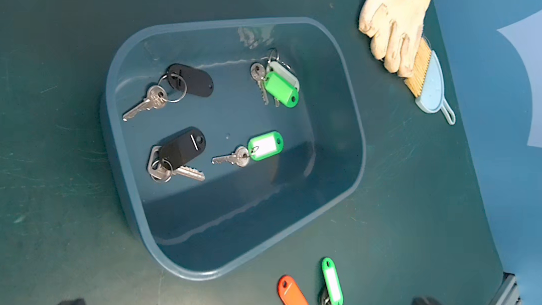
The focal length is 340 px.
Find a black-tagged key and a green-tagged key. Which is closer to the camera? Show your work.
Black-tagged key: pixel (195, 77), depth ≈ 30.7 cm
Green-tagged key: pixel (332, 298), depth ≈ 36.1 cm
Comparison: 30.7 < 36.1
Answer: black-tagged key
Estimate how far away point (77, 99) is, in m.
0.25
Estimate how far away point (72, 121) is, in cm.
24.4
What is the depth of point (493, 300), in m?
0.61
